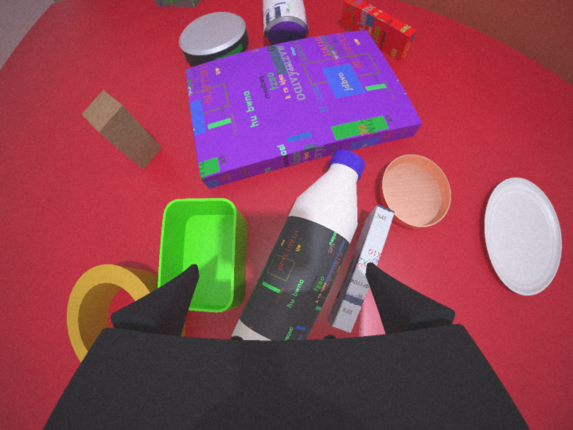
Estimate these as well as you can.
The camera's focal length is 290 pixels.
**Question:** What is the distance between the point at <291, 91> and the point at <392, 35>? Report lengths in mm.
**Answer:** 152

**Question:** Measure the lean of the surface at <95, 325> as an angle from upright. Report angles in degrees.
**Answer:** 0

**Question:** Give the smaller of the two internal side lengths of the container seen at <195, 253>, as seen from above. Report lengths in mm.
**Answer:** 58

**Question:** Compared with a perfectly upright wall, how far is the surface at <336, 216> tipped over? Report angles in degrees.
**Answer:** 73

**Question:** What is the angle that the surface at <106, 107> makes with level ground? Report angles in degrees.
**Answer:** 0

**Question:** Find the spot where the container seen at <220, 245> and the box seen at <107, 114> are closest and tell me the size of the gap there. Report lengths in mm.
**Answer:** 81

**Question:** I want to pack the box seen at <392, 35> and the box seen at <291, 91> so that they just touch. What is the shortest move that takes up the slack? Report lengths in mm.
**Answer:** 11

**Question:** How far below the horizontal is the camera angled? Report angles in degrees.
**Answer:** 75

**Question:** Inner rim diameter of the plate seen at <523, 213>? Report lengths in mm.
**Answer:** 127

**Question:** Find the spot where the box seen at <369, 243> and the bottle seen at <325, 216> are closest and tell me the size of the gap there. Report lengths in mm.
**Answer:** 9

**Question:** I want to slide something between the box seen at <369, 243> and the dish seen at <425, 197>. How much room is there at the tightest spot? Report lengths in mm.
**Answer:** 7

